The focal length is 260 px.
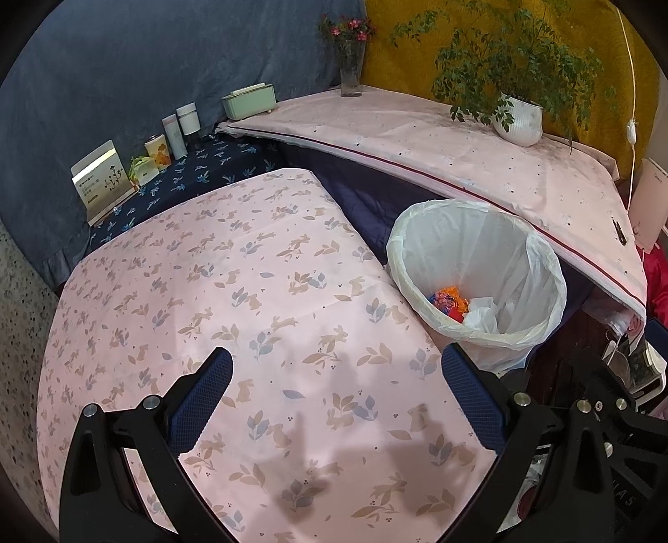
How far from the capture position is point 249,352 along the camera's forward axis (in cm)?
24.9

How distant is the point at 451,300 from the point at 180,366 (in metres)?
0.45

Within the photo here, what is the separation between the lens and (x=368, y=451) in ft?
0.58

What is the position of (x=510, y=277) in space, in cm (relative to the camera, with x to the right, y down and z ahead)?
(29.6, 1.0, 36.1)

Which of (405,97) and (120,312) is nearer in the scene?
(120,312)

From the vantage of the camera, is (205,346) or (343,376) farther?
(205,346)

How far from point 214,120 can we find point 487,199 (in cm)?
106.2

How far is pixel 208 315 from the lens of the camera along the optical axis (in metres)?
0.28

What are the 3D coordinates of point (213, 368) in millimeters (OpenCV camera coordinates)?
(-49, 39, 90)

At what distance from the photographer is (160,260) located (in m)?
0.36

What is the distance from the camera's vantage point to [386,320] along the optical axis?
0.26 metres

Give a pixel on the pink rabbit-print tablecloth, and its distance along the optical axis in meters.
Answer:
[209,284], 0.319 meters

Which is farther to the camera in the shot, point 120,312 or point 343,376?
point 120,312

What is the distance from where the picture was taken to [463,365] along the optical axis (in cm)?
8.9

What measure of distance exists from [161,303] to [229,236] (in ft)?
0.50

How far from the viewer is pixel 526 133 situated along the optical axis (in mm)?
484

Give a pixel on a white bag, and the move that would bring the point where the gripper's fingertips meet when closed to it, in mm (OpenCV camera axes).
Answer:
(492, 238), offset (268, -89, 245)

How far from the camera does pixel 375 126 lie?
0.60 metres

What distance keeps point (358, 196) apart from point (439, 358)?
65.6 cm
